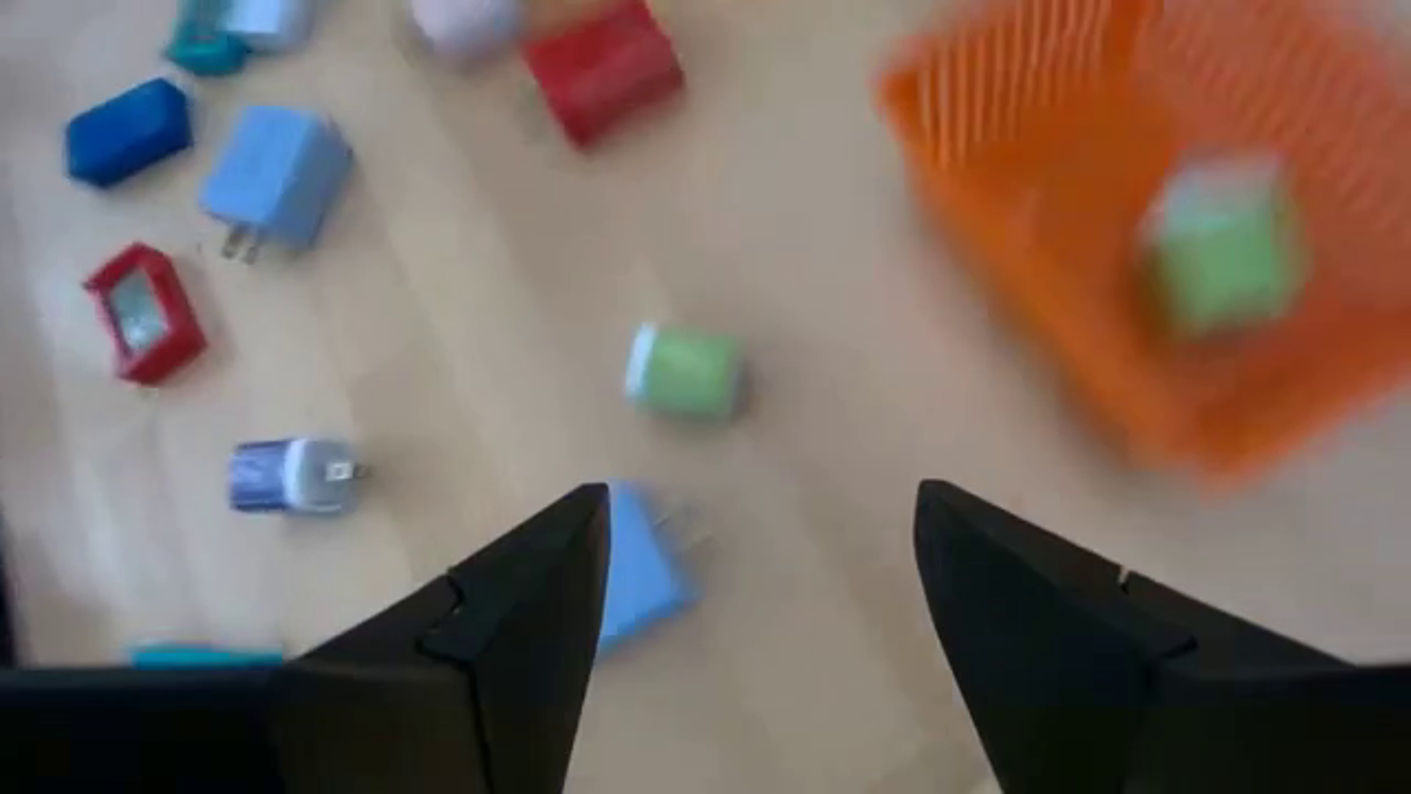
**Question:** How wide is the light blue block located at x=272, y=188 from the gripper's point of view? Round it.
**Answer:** I'd say 0.05 m.

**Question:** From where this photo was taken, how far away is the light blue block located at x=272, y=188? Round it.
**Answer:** Its depth is about 0.31 m.

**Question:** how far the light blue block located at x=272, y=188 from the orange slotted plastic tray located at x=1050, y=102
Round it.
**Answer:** Straight line: 0.31 m.

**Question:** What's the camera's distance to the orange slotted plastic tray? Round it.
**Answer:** 0.25 m or so.

